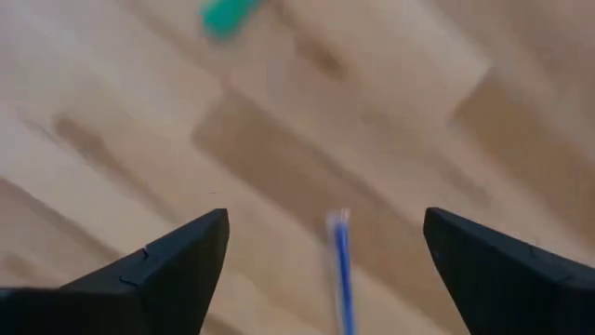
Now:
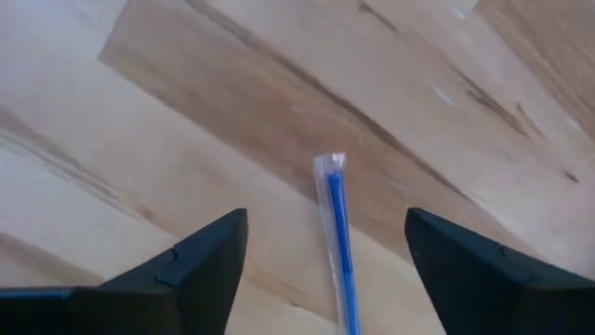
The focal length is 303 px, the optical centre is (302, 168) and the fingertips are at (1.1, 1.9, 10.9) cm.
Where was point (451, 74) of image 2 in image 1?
[442, 162]
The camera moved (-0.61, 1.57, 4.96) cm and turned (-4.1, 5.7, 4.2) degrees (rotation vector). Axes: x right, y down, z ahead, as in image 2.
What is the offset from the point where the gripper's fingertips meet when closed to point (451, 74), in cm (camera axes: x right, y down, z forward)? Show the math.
Match in image 1: (442, 162)
Lens distortion: small
With the camera's turn undone = (442, 162) rotated by (4.1, -5.7, -4.2) degrees = (406, 132)
Disparity in y = 132 − 74 = 58 px
Pixels from centre = 132 − 168 = -36 px
Depth = (focal length × move down − pixels from centre × move ahead) ÷ disparity = (303 × 1.57 − (-36) × 4.96) ÷ 58 = (475.71 − (-178.56)) ÷ 58 = 654.27 ÷ 58 = 11.3 cm
Right of the camera = (x − centre x) × depth ÷ focal length = (451 − 302) × 11.3 ÷ 303 = 5.6 cm
Down from the camera = (y − centre y) × depth ÷ focal length = (74 − 168) × 11.3 ÷ 303 = -3.5 cm
From the fingertips = (right, down, depth) − fingertips = (5.6, -3.5, 11.3) − (1.1, 1.9, 10.9) = (4.5, -5.4, 0.4) cm
Between the fingers? no
